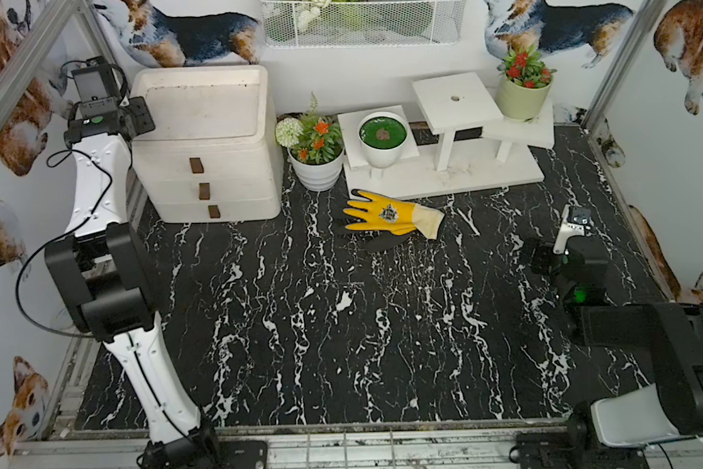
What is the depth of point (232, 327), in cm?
90.8
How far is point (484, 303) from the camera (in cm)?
93.8
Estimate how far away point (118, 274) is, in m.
0.531
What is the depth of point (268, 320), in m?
0.913
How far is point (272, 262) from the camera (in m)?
0.996
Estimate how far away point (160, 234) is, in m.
1.043
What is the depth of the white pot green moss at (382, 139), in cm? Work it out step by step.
Edges: (382, 110), (382, 168)
Real span ≈ 11.6 cm
Span in pixels = 168 - 110 = 58 px
Focal length ≈ 470 px
Depth = focal length * real span / span in pixels = 470 * 11.6 / 58 = 94.0 cm
